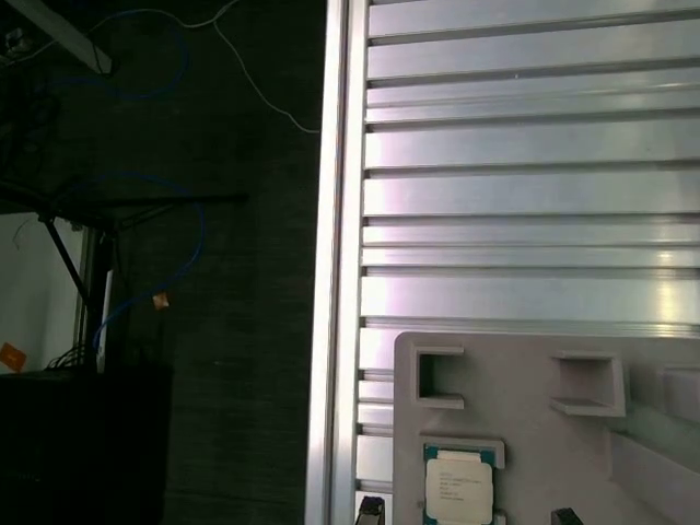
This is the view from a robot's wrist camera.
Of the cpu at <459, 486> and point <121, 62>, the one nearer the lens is the cpu at <459, 486>.
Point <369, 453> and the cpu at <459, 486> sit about 7 centimeters from each other.
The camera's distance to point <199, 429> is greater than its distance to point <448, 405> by 86 centimeters.
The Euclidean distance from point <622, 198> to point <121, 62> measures 141 centimeters.
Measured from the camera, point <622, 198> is 32 centimeters away.
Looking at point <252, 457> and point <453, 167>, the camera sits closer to point <453, 167>.
